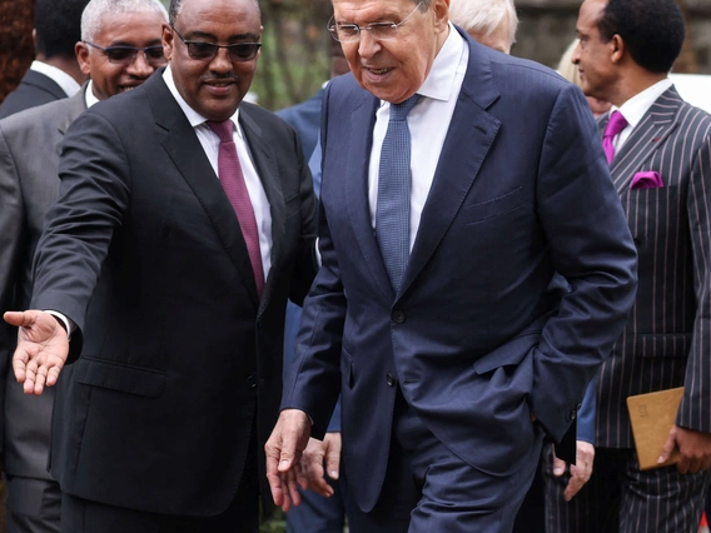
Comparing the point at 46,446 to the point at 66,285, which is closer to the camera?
the point at 66,285

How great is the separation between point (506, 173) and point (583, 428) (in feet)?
4.09

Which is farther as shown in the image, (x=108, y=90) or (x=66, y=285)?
(x=108, y=90)

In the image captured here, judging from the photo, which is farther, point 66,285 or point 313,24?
point 313,24

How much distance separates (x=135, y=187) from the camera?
3.69 m

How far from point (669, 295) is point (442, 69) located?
1.26 meters

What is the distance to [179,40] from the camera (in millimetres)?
3839

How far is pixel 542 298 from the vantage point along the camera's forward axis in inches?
144

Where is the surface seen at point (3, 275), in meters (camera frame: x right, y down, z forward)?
(-1.11, 0.03, 4.23)

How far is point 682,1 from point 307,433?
10.1 metres

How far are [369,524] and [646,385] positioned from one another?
119 cm

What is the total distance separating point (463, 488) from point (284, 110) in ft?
8.81

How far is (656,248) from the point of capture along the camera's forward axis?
434 cm

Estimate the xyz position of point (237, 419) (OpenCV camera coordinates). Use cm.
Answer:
(-34, 44, 388)

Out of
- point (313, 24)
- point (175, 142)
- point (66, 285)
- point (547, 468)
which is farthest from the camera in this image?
point (313, 24)

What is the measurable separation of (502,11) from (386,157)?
1.36m

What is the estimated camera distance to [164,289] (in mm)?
3728

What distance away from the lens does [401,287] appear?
351 centimetres

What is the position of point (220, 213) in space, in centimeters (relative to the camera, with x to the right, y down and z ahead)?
(-38, -15, 377)

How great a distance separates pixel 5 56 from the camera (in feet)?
18.4

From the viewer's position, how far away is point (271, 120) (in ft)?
13.8

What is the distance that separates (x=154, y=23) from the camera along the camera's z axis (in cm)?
472

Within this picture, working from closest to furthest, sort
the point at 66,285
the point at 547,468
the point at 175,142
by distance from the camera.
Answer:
the point at 66,285, the point at 175,142, the point at 547,468
